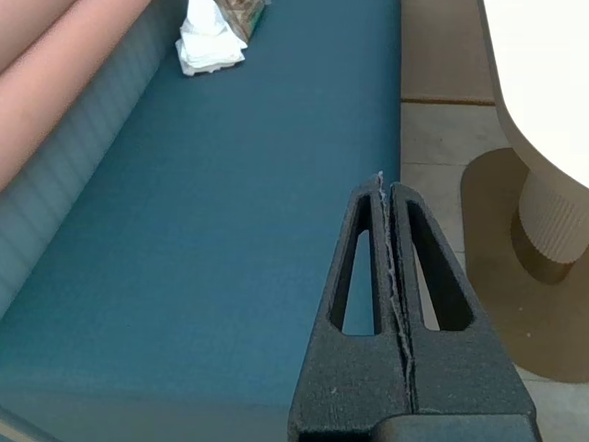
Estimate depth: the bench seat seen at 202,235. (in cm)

72.4

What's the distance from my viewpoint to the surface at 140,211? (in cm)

77.2

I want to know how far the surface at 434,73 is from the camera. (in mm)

1590

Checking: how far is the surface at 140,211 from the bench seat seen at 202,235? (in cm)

12.1

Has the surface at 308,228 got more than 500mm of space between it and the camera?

yes

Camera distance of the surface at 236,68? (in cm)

102.7

